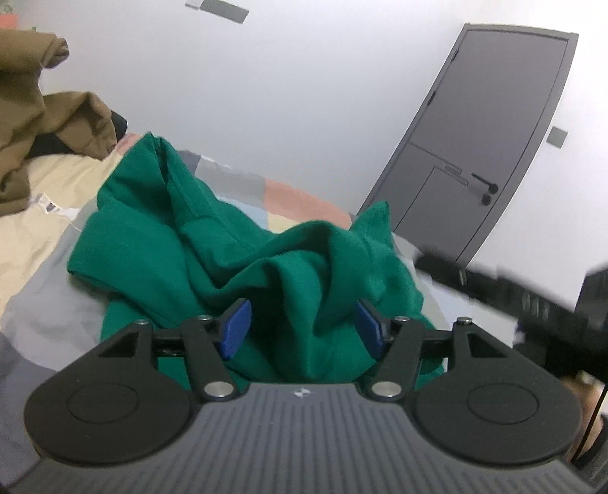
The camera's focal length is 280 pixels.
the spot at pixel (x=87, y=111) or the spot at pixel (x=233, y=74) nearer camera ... spot at pixel (x=87, y=111)
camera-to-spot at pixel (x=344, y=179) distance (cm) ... 188
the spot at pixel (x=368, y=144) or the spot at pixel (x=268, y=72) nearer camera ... spot at pixel (x=268, y=72)
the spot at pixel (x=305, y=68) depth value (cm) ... 141
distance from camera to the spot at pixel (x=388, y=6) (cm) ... 127
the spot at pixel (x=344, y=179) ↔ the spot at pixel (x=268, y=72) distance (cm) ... 86
